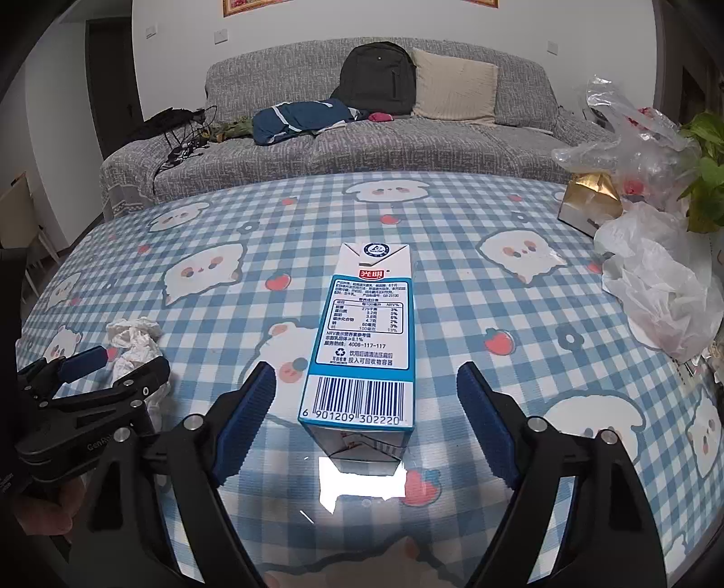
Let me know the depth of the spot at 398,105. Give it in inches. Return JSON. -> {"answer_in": 40.0}
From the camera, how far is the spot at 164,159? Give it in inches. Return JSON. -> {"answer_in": 31.2}
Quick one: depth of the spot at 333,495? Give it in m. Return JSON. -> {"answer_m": 0.120}
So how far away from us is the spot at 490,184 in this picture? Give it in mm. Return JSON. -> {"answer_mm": 391}
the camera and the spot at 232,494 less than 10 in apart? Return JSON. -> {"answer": true}
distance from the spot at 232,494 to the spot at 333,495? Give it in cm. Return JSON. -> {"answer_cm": 5.9}
